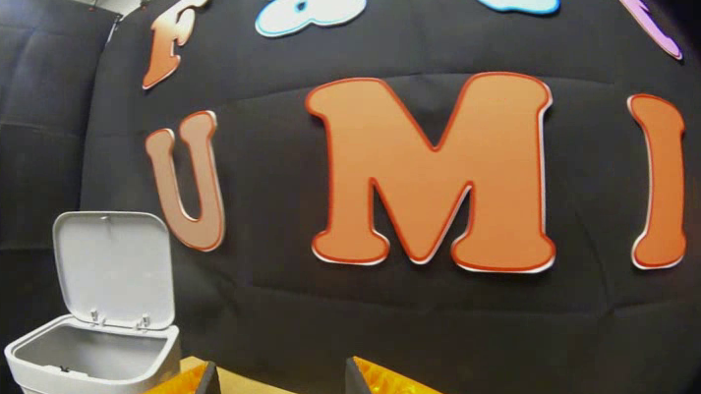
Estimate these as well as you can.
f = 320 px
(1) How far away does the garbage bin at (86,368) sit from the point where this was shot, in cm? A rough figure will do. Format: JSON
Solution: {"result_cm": 28}
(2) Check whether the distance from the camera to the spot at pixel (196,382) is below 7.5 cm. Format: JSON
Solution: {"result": false}
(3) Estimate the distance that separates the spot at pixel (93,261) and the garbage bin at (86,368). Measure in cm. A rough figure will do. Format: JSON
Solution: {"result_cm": 21}
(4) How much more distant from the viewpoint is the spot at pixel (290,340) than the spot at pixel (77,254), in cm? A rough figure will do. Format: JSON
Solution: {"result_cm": 18}
